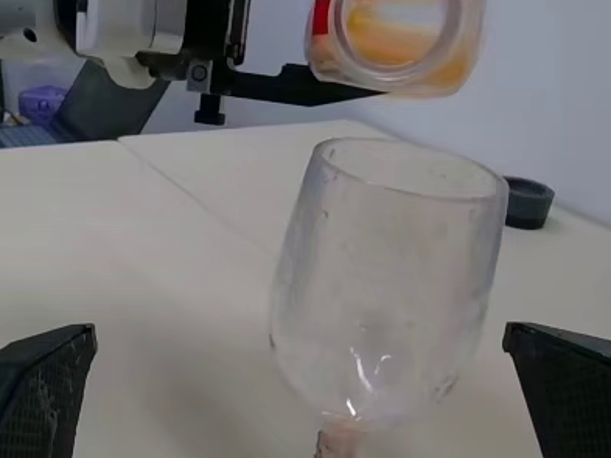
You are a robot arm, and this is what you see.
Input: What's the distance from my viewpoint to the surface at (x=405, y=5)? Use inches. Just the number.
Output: 8.4
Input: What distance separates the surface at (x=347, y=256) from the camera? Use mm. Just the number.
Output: 183
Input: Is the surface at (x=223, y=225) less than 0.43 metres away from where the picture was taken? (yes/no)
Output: no
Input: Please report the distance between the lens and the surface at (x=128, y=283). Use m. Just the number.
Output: 0.430
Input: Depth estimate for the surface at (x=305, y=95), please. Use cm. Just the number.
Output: 25.2
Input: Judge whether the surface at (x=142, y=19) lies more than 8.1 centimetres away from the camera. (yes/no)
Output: yes
